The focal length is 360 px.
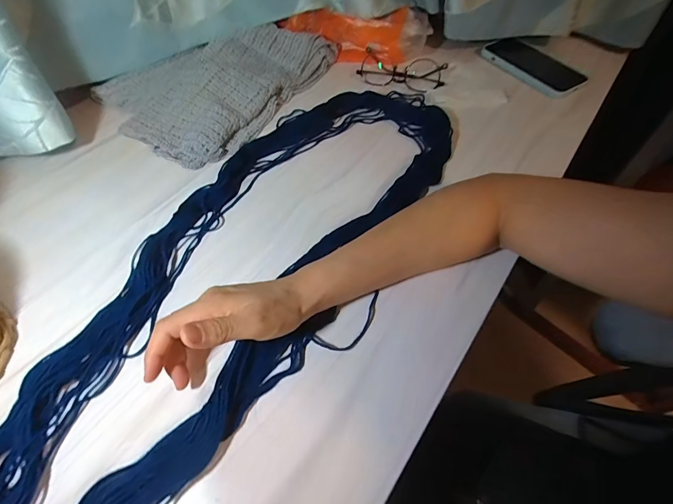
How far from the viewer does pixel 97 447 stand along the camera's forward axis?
27.4 cm

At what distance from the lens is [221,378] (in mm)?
293

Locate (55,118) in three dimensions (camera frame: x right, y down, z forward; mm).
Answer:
(-325, -154, 417)

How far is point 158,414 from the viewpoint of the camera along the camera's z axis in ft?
0.946

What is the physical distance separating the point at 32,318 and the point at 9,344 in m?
0.029

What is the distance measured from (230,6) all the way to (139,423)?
0.590 meters

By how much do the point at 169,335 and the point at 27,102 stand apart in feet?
1.098

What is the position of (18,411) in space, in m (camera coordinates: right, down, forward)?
(-0.248, 0.124, 0.281)

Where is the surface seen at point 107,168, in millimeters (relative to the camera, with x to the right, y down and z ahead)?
(-284, -103, 446)

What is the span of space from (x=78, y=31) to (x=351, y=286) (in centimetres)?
51.1

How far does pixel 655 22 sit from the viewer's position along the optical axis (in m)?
0.584

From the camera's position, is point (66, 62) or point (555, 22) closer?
point (66, 62)

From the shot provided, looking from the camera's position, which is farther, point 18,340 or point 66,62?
point 66,62

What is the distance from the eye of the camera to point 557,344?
1.102 meters

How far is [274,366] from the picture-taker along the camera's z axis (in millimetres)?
311

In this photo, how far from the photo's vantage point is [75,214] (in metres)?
0.409

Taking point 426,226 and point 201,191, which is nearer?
point 426,226

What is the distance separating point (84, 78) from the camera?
1.683 ft

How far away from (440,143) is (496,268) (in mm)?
198

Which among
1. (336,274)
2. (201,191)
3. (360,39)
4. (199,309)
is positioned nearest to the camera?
(199,309)

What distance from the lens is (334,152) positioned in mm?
474

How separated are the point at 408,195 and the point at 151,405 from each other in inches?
12.92

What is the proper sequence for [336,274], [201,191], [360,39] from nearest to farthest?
[336,274], [201,191], [360,39]
